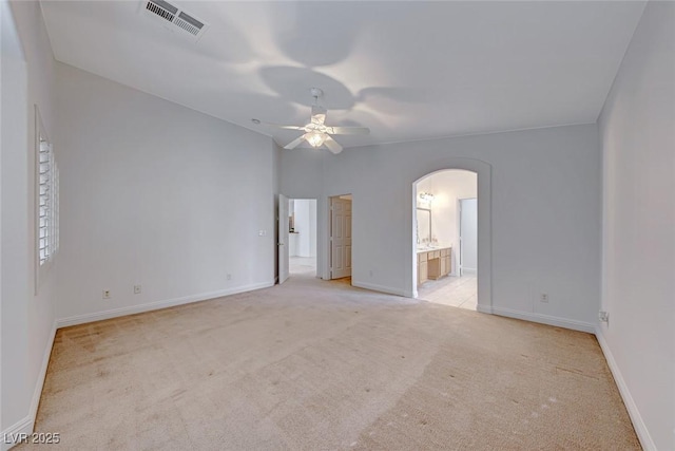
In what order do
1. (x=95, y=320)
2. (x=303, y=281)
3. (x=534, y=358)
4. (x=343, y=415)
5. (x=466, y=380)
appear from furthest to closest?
(x=303, y=281)
(x=95, y=320)
(x=534, y=358)
(x=466, y=380)
(x=343, y=415)

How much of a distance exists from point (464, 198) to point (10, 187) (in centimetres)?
733

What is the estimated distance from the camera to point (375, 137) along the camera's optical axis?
17.0 feet

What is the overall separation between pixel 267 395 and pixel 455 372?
1.59 metres

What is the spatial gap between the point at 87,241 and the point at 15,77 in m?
2.40

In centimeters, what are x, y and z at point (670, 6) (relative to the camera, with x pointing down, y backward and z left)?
(-112, -150, -170)

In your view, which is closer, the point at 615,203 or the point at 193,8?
the point at 193,8

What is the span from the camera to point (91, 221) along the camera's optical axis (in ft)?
11.8

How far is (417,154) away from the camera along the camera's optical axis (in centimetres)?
510

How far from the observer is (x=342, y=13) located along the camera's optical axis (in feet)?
6.97

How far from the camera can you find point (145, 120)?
4004 millimetres

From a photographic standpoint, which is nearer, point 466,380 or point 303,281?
point 466,380

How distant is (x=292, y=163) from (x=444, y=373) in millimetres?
5181

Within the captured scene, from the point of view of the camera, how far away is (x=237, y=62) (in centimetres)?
288

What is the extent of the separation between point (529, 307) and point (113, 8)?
5.51 metres

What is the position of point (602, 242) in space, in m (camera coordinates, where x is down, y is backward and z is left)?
(0.19, -3.35, -3.02)

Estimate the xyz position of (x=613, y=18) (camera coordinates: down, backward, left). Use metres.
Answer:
(-1.40, -2.00, -1.87)

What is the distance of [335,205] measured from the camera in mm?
6848

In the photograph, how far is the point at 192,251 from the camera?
180 inches

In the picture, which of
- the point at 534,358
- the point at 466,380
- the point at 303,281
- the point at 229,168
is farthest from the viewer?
the point at 303,281

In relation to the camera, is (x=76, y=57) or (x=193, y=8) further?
(x=76, y=57)

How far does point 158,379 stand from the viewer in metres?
2.39

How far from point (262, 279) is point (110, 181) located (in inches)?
113
